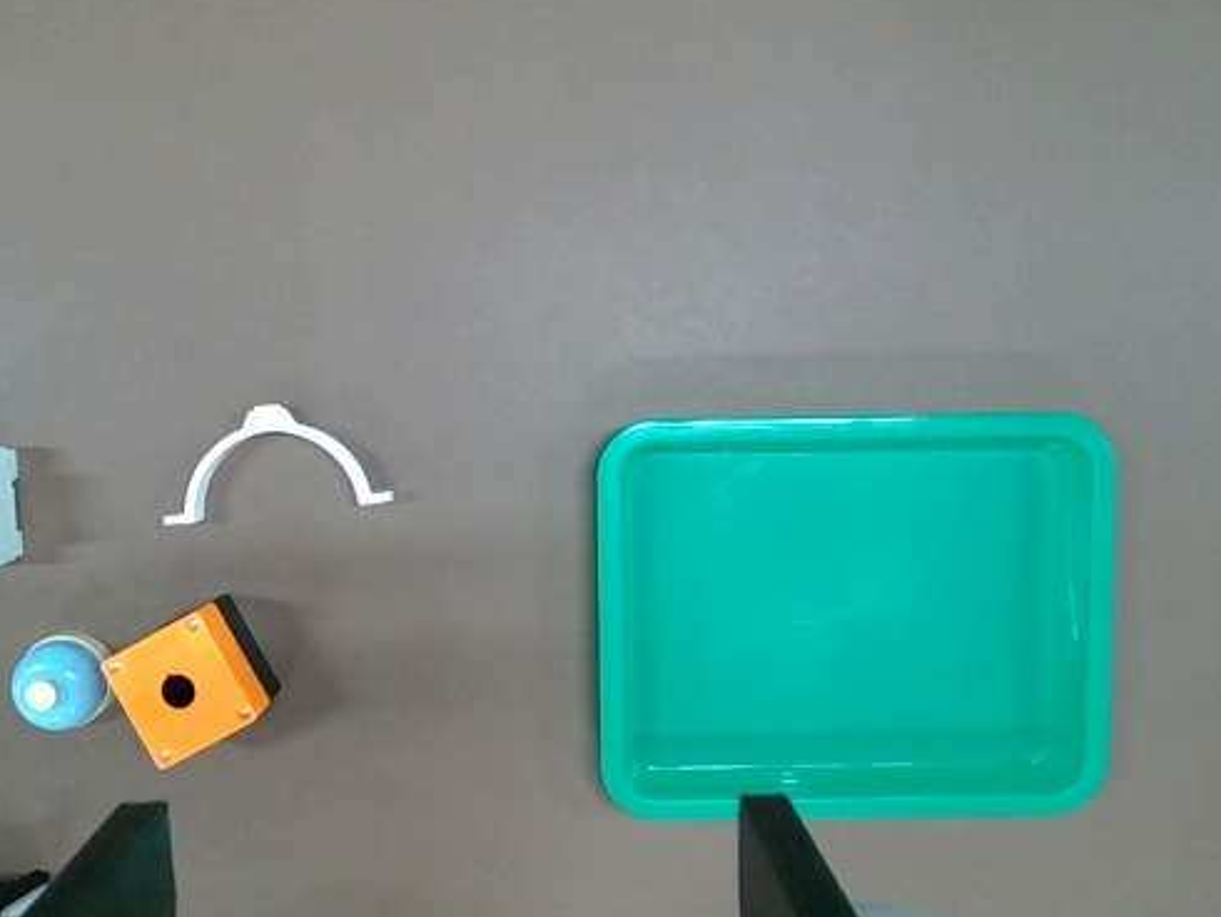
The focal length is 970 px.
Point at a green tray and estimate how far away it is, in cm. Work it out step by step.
Location: (853, 611)
Edges: (599, 619), (1112, 613)
Apparent span = √((1112 − 599)² + (619 − 613)²) = 513 px
Physical span ≈ 32.8 cm
Depth = focal length × physical span / apparent span = 970 × 32.8 / 513 = 62.0 cm
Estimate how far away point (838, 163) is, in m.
0.622
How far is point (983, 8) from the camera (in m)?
0.612
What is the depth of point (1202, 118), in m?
0.614
